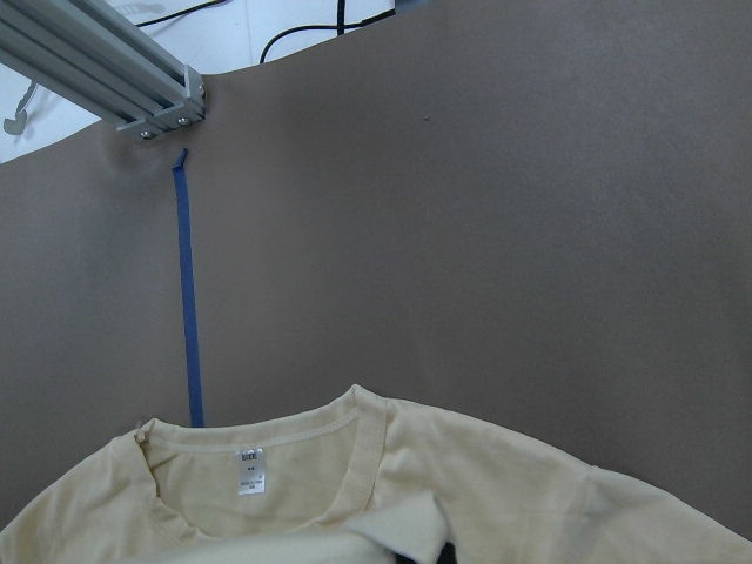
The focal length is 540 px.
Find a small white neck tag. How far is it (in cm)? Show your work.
Position in the image: (252, 472)
Edges: (250, 451), (251, 493)
Apparent size = √((251 - 250)² + (493 - 451)²) = 42 px
Actual size ≈ 2.5 cm
Depth = focal length · actual size / apparent size = 540 · 2.5 / 42 = 32.1 cm
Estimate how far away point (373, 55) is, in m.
0.361
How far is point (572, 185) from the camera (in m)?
0.302
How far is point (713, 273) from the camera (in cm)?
27.1
